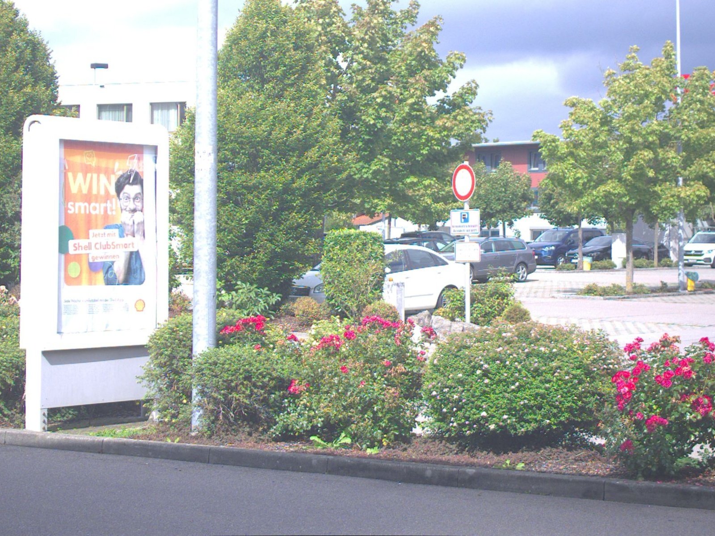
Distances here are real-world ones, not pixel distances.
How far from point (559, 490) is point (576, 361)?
114cm

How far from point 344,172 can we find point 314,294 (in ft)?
9.05

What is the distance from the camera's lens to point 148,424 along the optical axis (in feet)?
45.5

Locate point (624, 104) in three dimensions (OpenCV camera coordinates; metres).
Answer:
(6.69, -4.07, 38.56)

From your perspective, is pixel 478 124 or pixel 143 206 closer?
pixel 143 206

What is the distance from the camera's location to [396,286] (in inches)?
1048

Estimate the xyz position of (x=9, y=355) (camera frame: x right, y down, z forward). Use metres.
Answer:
(-3.12, 0.78, 13.70)

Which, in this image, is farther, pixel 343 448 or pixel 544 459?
pixel 343 448

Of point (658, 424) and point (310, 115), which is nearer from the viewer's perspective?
point (658, 424)

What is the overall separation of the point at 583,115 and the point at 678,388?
32.0 meters

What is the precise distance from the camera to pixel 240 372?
1146 centimetres

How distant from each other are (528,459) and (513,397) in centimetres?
42

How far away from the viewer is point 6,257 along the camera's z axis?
32.4m

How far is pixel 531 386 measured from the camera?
10186 millimetres

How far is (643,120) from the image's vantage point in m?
38.4

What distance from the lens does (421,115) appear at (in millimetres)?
30738

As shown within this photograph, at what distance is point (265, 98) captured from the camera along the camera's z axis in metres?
26.6

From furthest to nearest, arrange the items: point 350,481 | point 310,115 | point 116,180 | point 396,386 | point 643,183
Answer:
point 643,183, point 310,115, point 116,180, point 396,386, point 350,481

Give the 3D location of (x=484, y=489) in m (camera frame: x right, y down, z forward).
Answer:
(0.80, 1.39, 9.70)

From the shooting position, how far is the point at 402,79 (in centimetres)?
3164

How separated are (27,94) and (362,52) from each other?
7.31m

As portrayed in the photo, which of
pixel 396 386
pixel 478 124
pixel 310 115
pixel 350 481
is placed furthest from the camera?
pixel 478 124

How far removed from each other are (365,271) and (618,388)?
14403 mm
